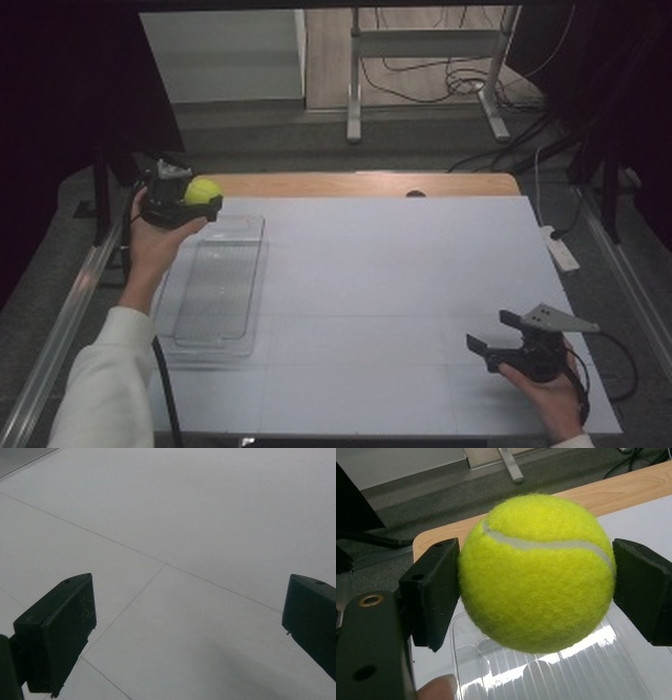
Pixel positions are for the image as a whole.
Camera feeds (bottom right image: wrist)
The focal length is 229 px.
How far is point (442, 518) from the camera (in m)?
1.385
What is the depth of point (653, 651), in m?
0.232
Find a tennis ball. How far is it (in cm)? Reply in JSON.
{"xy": [536, 571], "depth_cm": 6.4}
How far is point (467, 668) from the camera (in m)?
0.236
